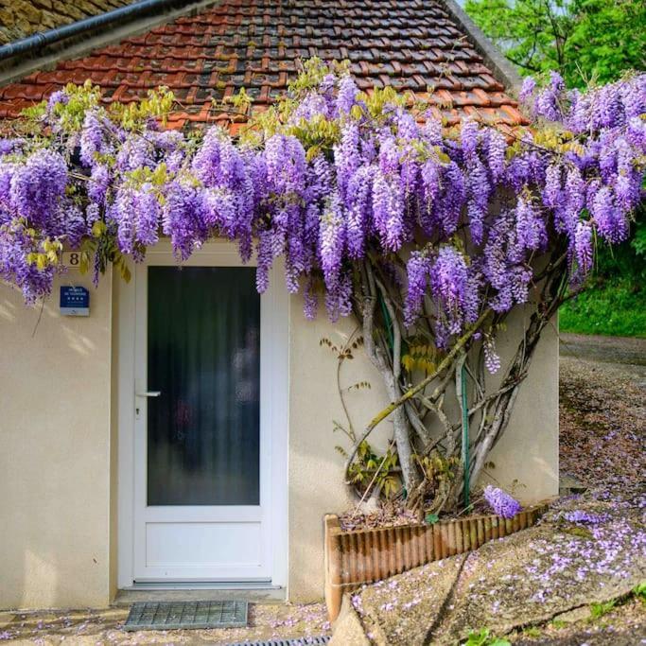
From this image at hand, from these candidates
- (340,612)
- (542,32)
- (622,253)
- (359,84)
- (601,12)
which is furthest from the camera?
(542,32)

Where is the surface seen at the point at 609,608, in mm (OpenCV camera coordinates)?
(1295, 1291, 3020)

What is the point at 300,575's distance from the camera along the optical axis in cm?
392

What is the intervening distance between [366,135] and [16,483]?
2.81m

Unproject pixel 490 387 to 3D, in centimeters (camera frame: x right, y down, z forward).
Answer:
(99, 38, 397)

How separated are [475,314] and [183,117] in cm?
206

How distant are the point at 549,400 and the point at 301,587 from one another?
6.05 ft

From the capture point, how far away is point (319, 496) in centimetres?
391

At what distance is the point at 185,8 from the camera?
18.1 feet

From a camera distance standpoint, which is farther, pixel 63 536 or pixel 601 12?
pixel 601 12

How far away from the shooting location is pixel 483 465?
393 cm

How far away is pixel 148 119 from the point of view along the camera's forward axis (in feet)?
12.1

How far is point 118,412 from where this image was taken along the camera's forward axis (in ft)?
13.4

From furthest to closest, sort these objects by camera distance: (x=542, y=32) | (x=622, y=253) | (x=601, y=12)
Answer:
(x=542, y=32), (x=601, y=12), (x=622, y=253)

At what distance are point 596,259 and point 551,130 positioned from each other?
0.78 m

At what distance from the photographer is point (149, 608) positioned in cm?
387

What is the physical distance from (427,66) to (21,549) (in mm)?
4129

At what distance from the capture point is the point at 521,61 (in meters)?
13.4

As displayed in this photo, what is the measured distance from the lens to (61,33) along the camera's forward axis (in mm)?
4637

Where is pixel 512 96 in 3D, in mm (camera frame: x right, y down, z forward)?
(1252, -1496, 4422)

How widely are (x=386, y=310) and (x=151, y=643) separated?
86.3 inches

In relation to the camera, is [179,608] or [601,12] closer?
[179,608]
